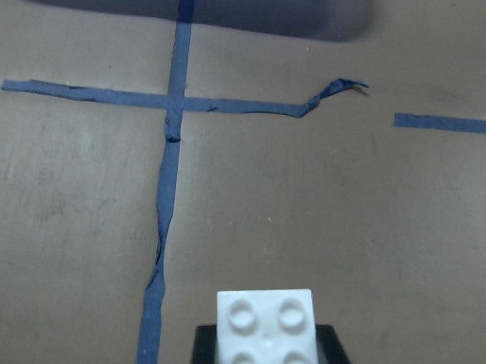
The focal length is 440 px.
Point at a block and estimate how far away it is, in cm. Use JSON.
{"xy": [266, 341], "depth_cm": 13.7}
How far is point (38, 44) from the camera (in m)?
0.276
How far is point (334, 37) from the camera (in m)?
0.299
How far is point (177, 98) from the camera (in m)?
0.268
